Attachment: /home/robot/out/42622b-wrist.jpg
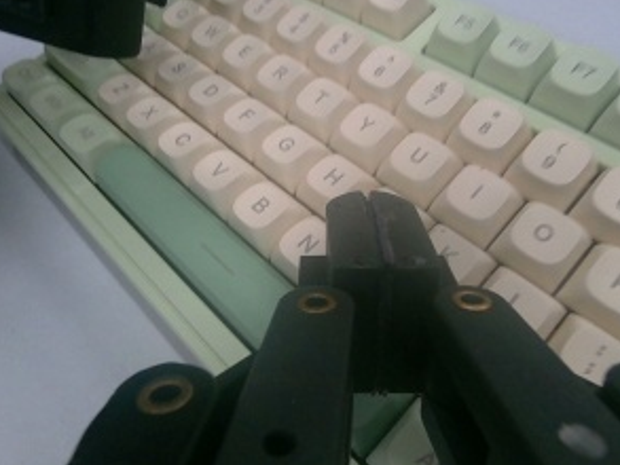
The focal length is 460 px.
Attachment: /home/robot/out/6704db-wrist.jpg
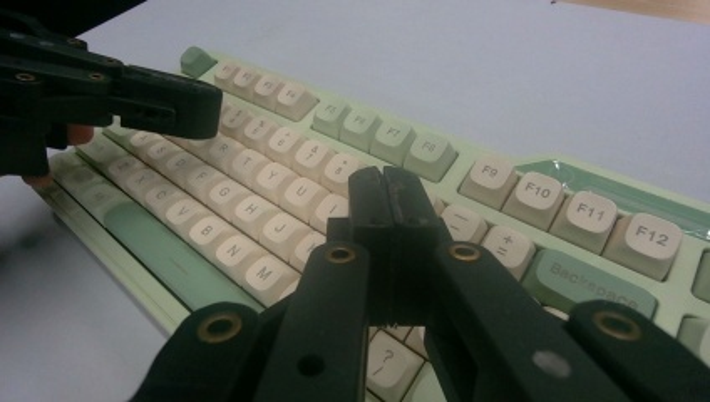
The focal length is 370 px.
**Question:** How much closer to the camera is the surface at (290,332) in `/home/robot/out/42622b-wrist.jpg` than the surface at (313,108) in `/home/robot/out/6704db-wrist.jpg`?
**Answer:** 137 millimetres

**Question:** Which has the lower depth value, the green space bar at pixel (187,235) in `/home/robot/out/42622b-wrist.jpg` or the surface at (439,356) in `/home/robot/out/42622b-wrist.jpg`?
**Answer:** the surface at (439,356) in `/home/robot/out/42622b-wrist.jpg`

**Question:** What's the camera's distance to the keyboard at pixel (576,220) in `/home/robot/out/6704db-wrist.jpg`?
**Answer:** 129 millimetres

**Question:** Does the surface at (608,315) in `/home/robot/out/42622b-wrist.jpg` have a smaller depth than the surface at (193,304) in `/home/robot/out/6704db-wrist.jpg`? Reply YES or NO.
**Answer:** YES

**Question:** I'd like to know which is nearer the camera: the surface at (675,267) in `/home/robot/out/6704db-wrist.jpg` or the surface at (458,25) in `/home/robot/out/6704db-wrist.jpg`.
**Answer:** the surface at (675,267) in `/home/robot/out/6704db-wrist.jpg`

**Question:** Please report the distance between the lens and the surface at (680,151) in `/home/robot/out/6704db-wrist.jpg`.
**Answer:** 186 millimetres

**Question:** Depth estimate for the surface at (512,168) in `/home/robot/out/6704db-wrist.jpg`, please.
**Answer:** 144 millimetres

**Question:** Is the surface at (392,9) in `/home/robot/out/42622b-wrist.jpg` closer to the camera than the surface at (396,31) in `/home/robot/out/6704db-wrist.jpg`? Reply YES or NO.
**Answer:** YES

